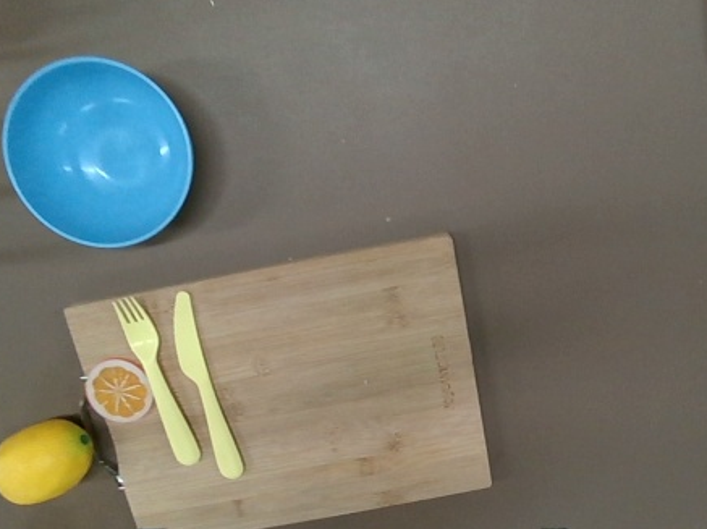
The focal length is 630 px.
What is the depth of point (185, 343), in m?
0.533
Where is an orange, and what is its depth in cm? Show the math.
Location: (118, 392)
Edge pixels: (86, 390), (149, 390)
Apparent size = 149 - 86 = 63 px
Real size ≈ 5.5 cm
Distance = focal length * real size / apparent size = 630 * 5.5 / 63 = 55.0 cm
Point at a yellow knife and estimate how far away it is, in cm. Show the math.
Location: (186, 335)
Edge pixels: (174, 298), (231, 477)
Apparent size = sqrt((231 - 174)^2 + (477 - 298)^2) = 188 px
Real size ≈ 16.9 cm
Distance = focal length * real size / apparent size = 630 * 16.9 / 188 = 56.6 cm
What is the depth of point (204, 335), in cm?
53.4
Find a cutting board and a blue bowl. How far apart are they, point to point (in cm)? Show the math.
Cutting board: pixel (342, 356), depth ≈ 54.3 cm
Blue bowl: pixel (96, 146), depth ≈ 49.2 cm
Difference in the image plane ≈ 25.5 cm
Depth difference = 54.3 - 49.2 = 5.1 cm
Straight-line distance = sqrt(difference in the image plane^2 + depth difference^2) = sqrt(25.5^2 + 5.1^2) = 26.0 cm
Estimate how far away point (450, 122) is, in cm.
50.8
